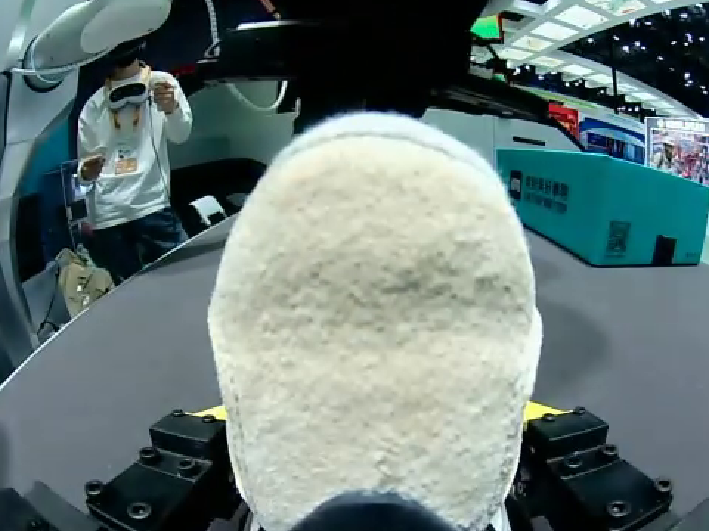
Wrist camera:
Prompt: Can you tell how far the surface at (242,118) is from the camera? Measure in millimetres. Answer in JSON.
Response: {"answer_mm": 2339}

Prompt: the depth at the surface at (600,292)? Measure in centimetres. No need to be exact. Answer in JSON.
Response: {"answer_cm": 24}

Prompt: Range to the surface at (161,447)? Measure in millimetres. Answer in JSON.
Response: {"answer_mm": 62}

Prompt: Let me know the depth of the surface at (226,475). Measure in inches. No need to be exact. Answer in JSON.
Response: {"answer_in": 3}

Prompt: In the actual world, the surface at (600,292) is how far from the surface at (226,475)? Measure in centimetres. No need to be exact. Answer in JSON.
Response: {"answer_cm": 33}

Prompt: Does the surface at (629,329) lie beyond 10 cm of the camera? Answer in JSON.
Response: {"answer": true}

